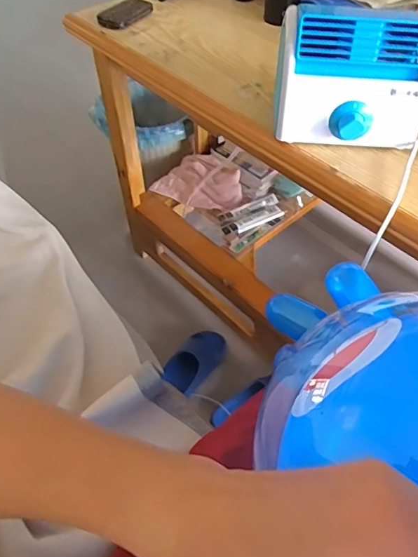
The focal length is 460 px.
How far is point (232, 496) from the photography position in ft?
0.563

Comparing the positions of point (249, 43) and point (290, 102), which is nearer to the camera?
point (290, 102)

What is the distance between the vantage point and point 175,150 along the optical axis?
125.6cm

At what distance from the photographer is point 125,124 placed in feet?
3.391

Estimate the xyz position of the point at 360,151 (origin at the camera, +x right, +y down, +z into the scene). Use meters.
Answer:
(0.204, -0.172, 0.605)

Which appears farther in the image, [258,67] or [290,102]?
[258,67]

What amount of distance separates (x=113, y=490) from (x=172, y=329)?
4.246ft

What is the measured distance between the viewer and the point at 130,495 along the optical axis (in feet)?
0.601

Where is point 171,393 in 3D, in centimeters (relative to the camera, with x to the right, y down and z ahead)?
(-4.8, 14.9, 61.0)

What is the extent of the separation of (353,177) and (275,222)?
54.7 centimetres

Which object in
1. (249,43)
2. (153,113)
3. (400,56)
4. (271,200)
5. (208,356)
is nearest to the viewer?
(400,56)

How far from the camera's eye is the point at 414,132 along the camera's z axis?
0.579m

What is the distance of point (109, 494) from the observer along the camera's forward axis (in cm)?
18.7

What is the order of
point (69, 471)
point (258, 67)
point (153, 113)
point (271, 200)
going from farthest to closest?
point (153, 113)
point (271, 200)
point (258, 67)
point (69, 471)

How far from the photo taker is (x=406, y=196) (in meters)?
0.535

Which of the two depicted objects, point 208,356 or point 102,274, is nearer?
point 208,356

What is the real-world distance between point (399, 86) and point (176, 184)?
729mm

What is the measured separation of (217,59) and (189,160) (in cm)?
47.8

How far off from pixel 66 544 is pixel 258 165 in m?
0.932

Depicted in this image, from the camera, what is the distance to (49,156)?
153.5cm

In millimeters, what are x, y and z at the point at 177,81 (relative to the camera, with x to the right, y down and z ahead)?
(-51, -321, 746)

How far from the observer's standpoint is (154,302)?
148.5 centimetres

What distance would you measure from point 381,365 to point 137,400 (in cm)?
33.1
